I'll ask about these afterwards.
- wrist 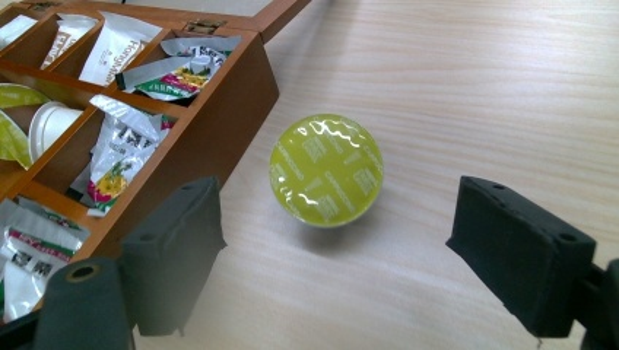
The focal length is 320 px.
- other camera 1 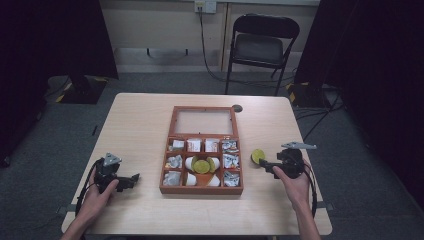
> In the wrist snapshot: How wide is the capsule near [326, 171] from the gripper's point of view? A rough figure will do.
53mm
